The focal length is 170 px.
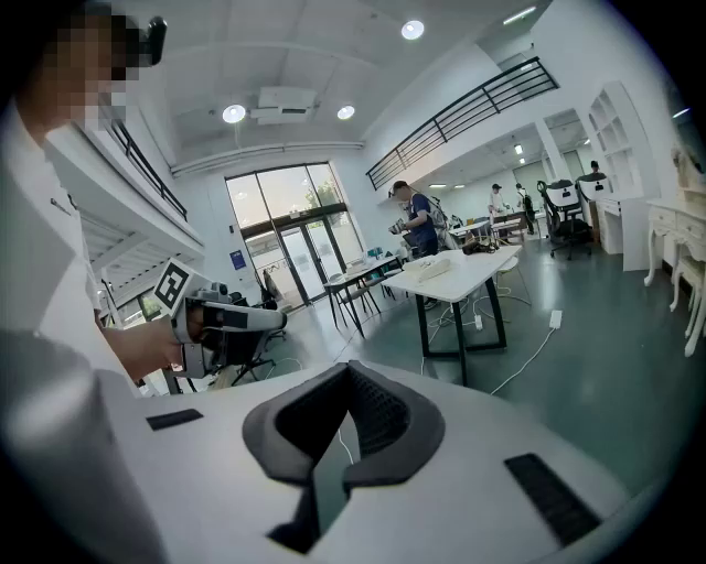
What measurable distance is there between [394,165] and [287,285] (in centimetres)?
508.2

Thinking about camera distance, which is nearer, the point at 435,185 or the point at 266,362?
the point at 266,362

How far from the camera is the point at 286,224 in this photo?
4.639m

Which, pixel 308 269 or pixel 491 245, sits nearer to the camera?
pixel 491 245

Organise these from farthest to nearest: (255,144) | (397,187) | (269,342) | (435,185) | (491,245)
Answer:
(435,185) > (255,144) > (269,342) > (397,187) > (491,245)

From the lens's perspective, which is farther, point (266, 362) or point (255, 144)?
point (255, 144)

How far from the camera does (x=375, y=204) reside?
5.927m

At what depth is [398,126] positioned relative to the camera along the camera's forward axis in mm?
3966

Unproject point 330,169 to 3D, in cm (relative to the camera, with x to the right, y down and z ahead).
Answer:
(-70.8, -400.4, 547.0)

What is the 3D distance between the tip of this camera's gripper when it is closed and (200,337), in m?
0.200

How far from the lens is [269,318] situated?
0.641 ft

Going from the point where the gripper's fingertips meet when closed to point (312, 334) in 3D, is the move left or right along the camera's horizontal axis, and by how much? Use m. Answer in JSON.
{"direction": "left", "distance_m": 0.633}

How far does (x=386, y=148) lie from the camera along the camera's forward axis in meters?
4.701

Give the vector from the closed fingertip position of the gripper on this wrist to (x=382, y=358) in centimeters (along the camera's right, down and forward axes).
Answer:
(33.0, 74.9, 144.0)

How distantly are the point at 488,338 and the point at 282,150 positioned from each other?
6128 mm

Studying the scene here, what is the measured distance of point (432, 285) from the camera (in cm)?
80.8

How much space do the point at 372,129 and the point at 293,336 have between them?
22.296 ft

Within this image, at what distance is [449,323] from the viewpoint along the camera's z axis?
157.6cm

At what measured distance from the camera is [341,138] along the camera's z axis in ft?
16.211

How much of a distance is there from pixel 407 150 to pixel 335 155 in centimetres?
258.9

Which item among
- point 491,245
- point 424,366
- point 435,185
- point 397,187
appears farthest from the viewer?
point 435,185

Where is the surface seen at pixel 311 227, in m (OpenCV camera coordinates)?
(-1.190, -1.583, 5.028)

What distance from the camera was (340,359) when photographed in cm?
177.9

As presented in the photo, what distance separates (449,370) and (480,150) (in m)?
4.921

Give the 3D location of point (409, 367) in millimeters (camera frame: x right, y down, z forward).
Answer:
(509, 759, 1269)

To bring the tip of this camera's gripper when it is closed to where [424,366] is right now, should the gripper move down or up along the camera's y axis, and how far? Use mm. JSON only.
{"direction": "down", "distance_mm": 670}

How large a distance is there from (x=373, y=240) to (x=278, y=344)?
4438mm
